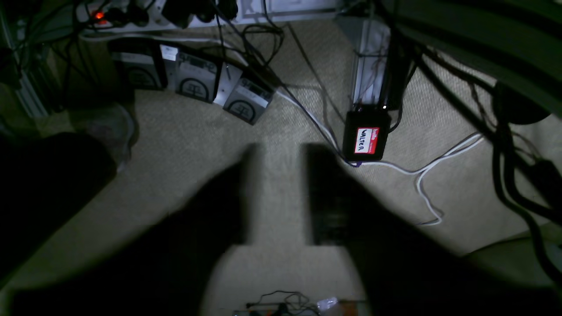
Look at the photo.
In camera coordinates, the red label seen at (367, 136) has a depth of 22.5 inches.
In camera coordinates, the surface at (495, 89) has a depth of 22.6 inches.
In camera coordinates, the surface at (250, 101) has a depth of 22.9 inches.
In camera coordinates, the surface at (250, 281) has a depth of 45.4 inches.
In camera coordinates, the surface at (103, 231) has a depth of 38.2 inches.
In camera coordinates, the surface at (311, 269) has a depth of 42.3 inches.
